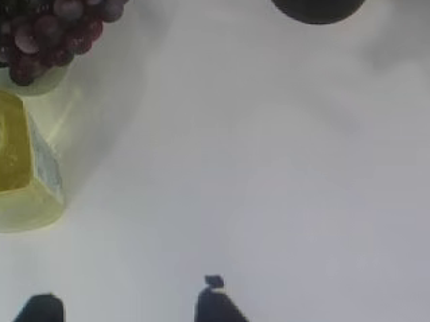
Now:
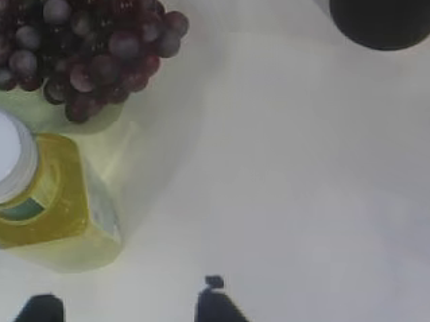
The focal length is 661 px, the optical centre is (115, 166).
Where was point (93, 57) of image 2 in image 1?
[38, 18]
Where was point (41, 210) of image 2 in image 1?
out of view
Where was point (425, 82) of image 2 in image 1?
[350, 55]
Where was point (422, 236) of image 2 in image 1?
[344, 197]
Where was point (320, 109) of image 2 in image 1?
[254, 78]
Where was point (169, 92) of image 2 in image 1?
[111, 59]
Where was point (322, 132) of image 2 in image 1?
[256, 100]
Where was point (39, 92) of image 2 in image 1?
out of view
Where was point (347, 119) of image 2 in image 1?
[278, 88]
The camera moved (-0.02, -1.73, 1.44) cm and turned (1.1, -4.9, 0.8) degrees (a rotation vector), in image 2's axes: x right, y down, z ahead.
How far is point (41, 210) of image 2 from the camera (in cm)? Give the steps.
In image 1: out of view, so can't triangulate
Estimated depth ≈ 33.1 cm
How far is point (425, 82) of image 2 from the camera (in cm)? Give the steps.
In image 1: (350, 55)
Lens distortion: small
Without the rotation = (350, 55) rotated by (-1.1, 4.9, -0.8) degrees = (413, 61)
Shift in y = 61 − 82 = -21 px
Pixels from centre = 61 − 166 = -105 px
Depth = (focal length × move down − pixels from centre × move ahead) ÷ shift = (661 × (-1.73) − (-105) × 1.44) ÷ (-21) = (-1143.53 − (-151.2)) ÷ (-21) = -992.33 ÷ (-21) = 47.3 cm
